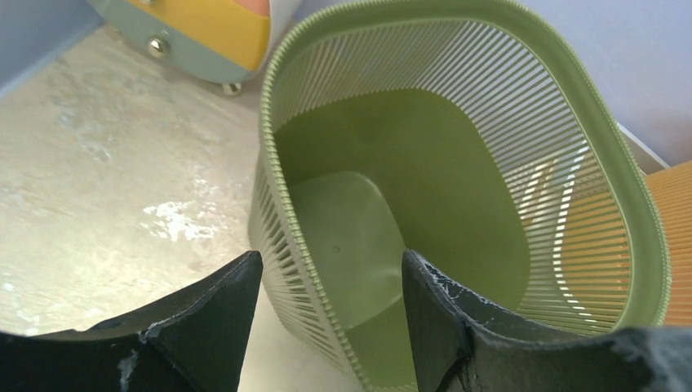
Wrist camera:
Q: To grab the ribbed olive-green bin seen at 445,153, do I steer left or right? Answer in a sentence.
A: To center on the ribbed olive-green bin seen at 445,153, the arm must translate right.
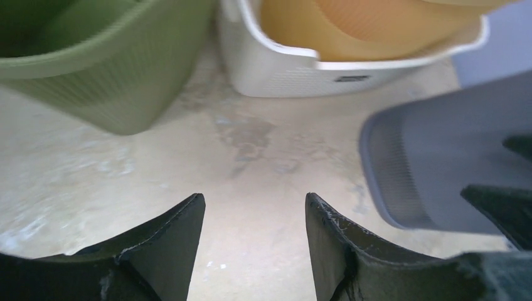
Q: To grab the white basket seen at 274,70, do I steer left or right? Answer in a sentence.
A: To center on the white basket seen at 274,70, the arm must translate right.
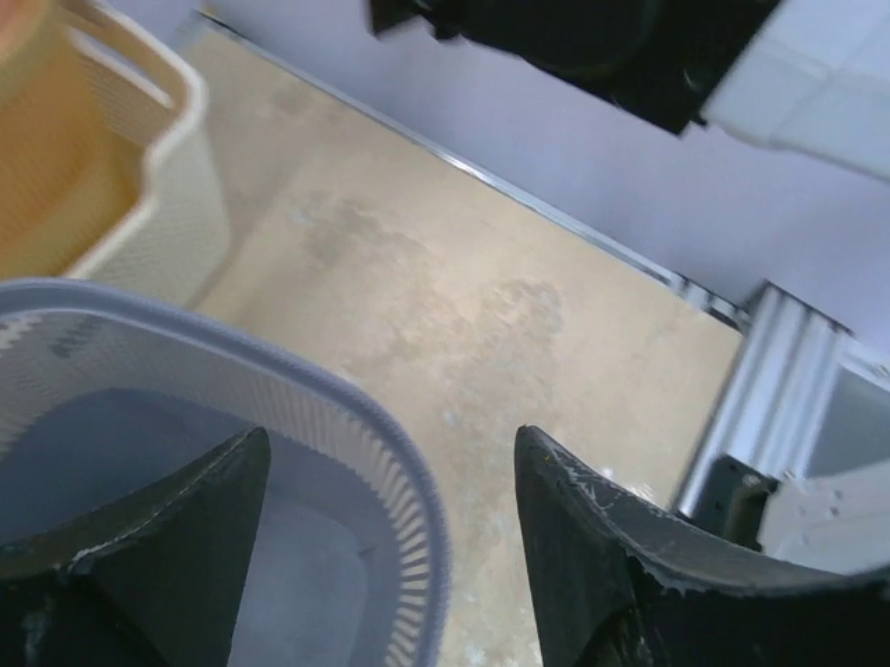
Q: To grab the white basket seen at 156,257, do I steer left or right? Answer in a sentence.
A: To center on the white basket seen at 156,257, the arm must translate left.
